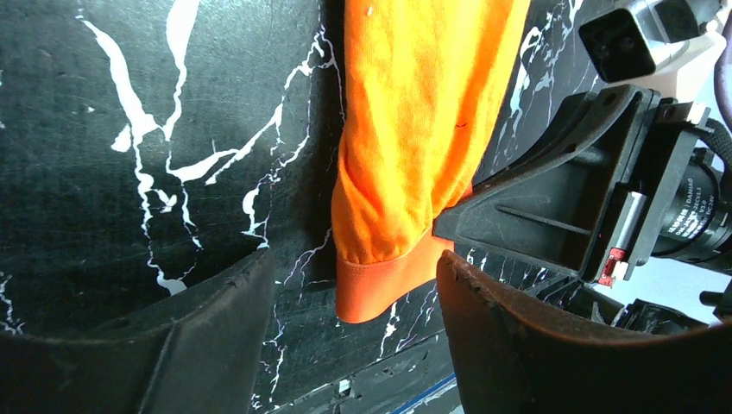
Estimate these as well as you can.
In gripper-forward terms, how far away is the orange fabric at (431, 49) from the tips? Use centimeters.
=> approximately 5.3 cm
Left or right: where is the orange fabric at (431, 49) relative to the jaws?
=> right
